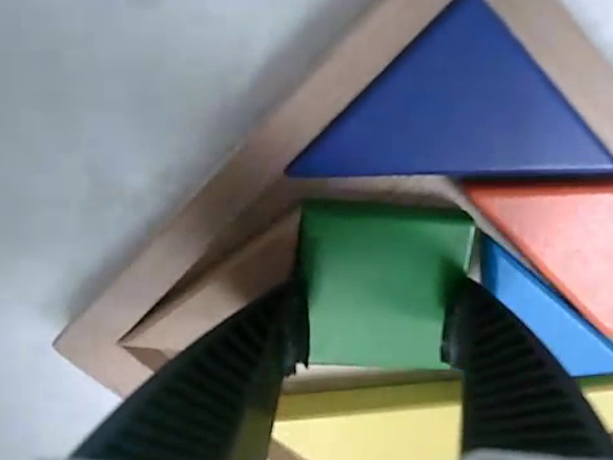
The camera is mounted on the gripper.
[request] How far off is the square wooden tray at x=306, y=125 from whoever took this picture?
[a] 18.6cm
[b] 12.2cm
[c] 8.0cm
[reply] b
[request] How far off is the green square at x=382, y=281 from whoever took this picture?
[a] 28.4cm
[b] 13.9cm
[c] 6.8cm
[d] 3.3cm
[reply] b
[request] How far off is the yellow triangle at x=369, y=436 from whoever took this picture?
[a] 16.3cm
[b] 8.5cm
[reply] a
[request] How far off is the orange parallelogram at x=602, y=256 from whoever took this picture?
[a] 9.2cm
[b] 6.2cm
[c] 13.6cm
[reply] c
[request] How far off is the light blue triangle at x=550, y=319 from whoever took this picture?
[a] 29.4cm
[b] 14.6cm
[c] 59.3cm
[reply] b
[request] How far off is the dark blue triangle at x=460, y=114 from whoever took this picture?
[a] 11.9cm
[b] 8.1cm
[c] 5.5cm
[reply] a
